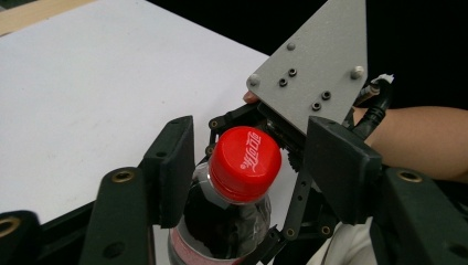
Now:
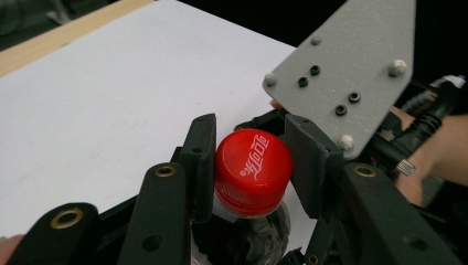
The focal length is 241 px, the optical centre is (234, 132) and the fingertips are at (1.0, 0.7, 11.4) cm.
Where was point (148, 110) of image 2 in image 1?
[111, 109]
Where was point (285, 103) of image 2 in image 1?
[268, 100]
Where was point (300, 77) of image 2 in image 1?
[280, 78]
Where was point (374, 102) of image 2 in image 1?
[341, 99]
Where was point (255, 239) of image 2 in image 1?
[242, 224]
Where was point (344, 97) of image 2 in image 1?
[318, 95]
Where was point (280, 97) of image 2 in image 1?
[264, 95]
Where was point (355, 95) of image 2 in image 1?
[327, 94]
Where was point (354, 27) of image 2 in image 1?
[321, 36]
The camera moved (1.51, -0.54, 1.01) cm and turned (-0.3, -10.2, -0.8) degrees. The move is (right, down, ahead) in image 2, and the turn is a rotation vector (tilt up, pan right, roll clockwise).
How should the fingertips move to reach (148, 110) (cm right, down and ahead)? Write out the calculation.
Same point in image 1: (111, 109)
Lens distortion: small
With the camera's turn undone = (111, 109) rotated by (0.3, 10.2, 0.8) degrees = (161, 108)
Disparity in x = 161 - 148 = 13 px
Pixels from centre = 161 - 234 = -73 px
Depth = (focal length * move right - pixels from centre * move ahead) / disparity = (241 * 1.51 - (-73) * 1.01) / 13 = (363.91 - (-73.73)) / 13 = 437.64 / 13 = 33.7 cm
Right of the camera = (x - centre x) * depth / focal length = (148 - 234) * 33.7 / 241 = -12.0 cm
Down from the camera = (y - centre y) * depth / focal length = (110 - 132) * 33.7 / 241 = -3.1 cm
From the fingertips = (right, down, depth) - fingertips = (-12.0, -3.1, 33.7) - (1.0, 0.7, 11.4) = (-13.0, -3.8, 22.3) cm
Between the fingers? no
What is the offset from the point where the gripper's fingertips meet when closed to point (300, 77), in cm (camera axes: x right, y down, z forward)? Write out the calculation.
Same point in image 1: (280, 78)
Lens distortion: small
With the camera's turn undone = (280, 78) rotated by (0.3, 10.2, 0.8) degrees = (327, 75)
Disparity in x = 327 - 300 = 27 px
Pixels from centre = 327 - 234 = 93 px
Depth = (focal length * move right - pixels from centre * move ahead) / disparity = (241 * 1.51 - 93 * 1.01) / 27 = (363.91 - 93.93) / 27 = 269.98 / 27 = 10.0 cm
Right of the camera = (x - centre x) * depth / focal length = (300 - 234) * 10.0 / 241 = 2.7 cm
Down from the camera = (y - centre y) * depth / focal length = (77 - 132) * 10.0 / 241 = -2.3 cm
From the fingertips = (right, down, depth) - fingertips = (2.7, -2.3, 10.0) - (1.0, 0.7, 11.4) = (1.7, -3.0, -1.4) cm
Between the fingers? no
